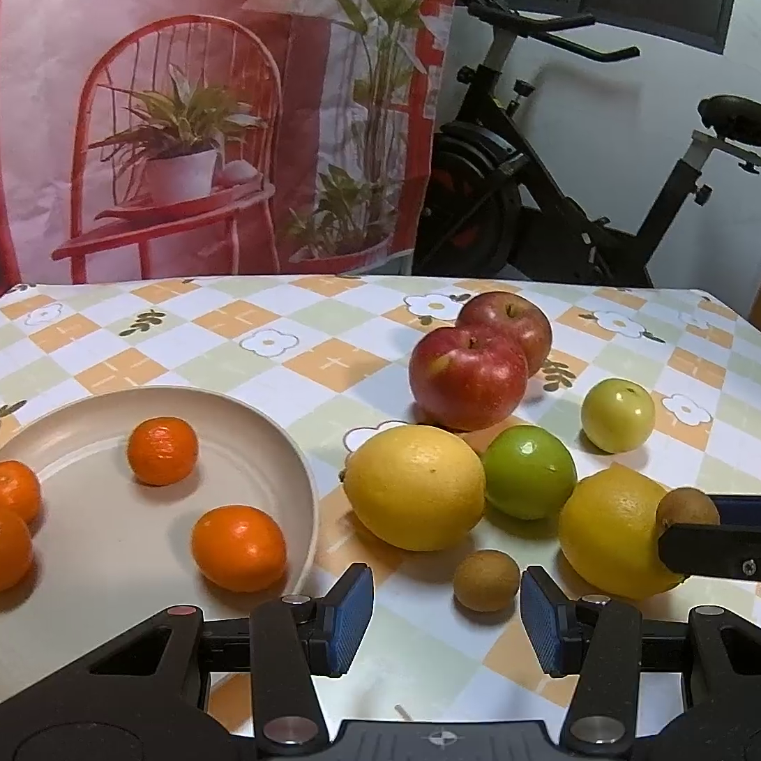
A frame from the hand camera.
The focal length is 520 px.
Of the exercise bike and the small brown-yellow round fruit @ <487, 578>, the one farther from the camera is the exercise bike.
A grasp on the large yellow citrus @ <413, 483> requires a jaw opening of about 6.0 cm.
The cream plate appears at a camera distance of 20.0 cm.
